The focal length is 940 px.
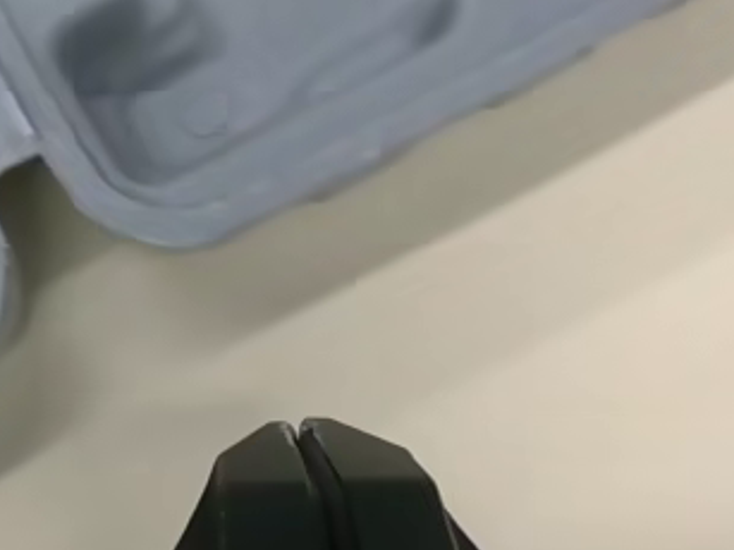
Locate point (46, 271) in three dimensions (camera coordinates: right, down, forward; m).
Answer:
(-0.044, -0.001, 0.124)

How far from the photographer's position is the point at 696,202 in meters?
0.14

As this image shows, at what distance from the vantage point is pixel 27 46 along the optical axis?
0.11 m

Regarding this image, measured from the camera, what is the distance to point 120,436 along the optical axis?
0.397ft

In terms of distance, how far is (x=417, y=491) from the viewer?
76 mm

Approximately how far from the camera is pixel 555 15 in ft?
0.38

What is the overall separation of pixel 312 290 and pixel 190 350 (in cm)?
1.9

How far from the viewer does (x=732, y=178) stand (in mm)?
139

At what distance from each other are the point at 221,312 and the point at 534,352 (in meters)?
0.04

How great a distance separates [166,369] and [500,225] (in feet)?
0.16

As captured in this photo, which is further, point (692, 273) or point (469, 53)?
point (692, 273)

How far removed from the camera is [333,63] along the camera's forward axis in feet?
0.42

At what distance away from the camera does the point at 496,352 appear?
13.1 centimetres

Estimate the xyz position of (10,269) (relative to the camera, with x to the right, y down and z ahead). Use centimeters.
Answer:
(-4.0, -0.1, 10.2)

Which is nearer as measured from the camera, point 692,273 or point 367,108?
point 367,108

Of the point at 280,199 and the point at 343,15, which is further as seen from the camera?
the point at 343,15

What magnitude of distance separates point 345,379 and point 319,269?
0.61 inches

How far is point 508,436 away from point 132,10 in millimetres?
74

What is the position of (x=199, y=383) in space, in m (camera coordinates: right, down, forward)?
(-0.023, 0.015, 0.124)

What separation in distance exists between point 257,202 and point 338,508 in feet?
0.14

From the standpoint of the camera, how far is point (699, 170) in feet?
0.45
